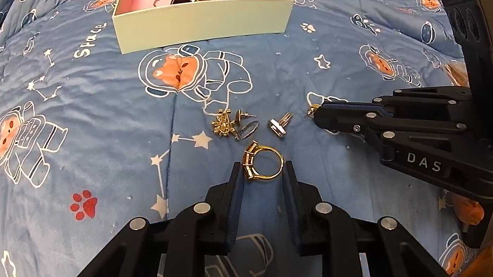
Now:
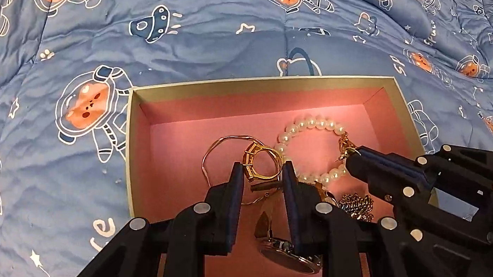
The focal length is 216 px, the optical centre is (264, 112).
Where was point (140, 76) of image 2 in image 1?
out of view
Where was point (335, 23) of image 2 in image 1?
out of view
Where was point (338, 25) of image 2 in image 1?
out of view
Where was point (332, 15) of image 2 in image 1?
out of view
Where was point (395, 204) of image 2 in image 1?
on the gripper
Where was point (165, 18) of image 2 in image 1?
out of view
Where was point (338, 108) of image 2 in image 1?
out of view
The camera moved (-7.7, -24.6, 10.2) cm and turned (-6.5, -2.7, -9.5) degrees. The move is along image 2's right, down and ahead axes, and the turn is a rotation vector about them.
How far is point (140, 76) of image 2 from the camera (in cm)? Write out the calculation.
Same point in image 1: out of view, so can't triangulate
Depth ≈ 16.0 cm
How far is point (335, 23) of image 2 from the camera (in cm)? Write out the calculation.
Same point in image 1: out of view, so can't triangulate
Depth ≈ 28.0 cm
